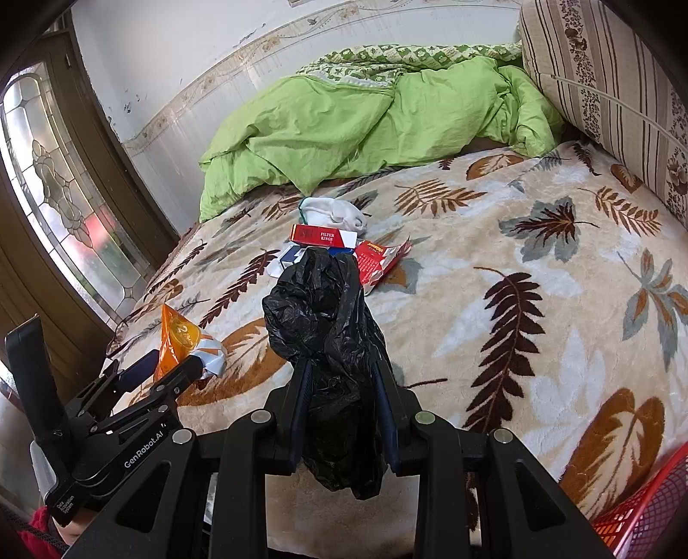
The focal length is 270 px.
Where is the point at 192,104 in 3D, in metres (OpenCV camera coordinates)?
(-0.612, -0.798, 0.749)

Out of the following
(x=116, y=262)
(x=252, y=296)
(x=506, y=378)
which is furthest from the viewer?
(x=116, y=262)

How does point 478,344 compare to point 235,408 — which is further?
point 235,408

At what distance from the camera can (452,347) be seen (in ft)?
0.67

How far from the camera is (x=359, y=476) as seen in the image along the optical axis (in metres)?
0.10

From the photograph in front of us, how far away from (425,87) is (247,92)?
2.183 ft

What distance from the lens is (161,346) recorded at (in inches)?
7.00

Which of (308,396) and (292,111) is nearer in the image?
(308,396)

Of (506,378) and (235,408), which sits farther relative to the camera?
(235,408)

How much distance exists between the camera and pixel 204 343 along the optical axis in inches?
7.85

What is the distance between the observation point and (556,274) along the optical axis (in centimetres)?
20.1

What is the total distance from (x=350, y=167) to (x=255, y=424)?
62.3 cm

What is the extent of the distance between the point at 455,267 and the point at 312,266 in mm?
199

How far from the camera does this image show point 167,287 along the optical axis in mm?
535

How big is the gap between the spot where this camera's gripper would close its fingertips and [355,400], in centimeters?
2.7

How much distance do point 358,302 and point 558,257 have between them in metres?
0.26

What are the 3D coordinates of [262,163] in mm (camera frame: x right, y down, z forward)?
(-195, -335, 586)

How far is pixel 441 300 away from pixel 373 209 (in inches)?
9.98

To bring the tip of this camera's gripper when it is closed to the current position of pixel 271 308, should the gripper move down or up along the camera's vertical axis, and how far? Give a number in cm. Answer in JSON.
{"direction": "up", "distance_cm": 3.0}

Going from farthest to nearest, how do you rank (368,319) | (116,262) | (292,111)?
(116,262) > (292,111) > (368,319)

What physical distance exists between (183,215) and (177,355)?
49.10 inches

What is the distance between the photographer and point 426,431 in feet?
0.23

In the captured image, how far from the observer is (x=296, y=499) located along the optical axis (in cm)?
15.6

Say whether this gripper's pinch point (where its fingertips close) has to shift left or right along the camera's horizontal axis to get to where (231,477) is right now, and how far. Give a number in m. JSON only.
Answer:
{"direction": "left", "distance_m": 0.028}

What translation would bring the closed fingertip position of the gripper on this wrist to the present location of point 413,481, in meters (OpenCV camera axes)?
(0.049, 0.089, 0.012)

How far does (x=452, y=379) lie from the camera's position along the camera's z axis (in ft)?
0.60

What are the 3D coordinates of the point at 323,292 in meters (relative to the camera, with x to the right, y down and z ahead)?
(-0.008, -0.002, 0.126)
